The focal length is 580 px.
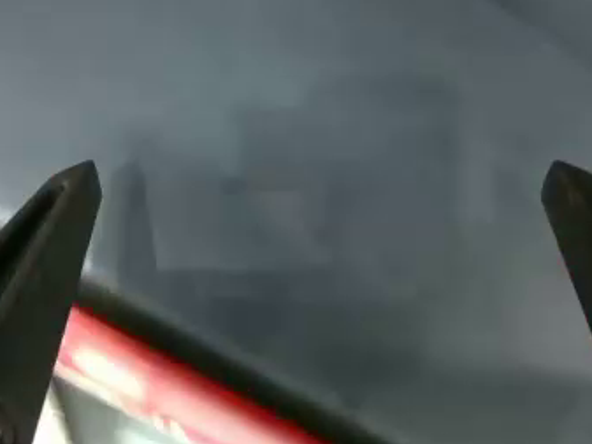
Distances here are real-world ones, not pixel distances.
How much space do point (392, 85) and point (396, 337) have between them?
75mm

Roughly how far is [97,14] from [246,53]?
43 millimetres

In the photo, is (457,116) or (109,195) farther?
(457,116)

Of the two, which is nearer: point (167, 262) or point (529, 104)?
point (167, 262)

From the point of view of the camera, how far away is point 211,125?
161 millimetres

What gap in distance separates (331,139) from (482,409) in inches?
3.50

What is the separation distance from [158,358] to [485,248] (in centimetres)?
10.0

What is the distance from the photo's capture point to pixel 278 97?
0.549ft

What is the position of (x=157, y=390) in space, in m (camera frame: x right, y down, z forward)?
(-0.035, 0.043, 0.147)

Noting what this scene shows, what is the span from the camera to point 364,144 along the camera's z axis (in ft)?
0.564

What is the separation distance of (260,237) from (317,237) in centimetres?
1.6

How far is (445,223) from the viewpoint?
0.574 feet

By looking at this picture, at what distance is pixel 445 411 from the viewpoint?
0.547 feet

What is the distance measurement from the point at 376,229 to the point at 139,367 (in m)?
0.075

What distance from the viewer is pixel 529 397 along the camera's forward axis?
174mm

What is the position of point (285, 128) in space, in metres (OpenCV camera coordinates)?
(-0.003, -0.027, 0.166)

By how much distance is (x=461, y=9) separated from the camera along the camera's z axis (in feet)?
0.615

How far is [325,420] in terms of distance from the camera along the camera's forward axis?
0.159 m

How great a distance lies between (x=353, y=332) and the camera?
16.3 cm

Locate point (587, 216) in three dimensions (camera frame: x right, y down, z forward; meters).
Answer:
(0.054, -0.001, 0.109)
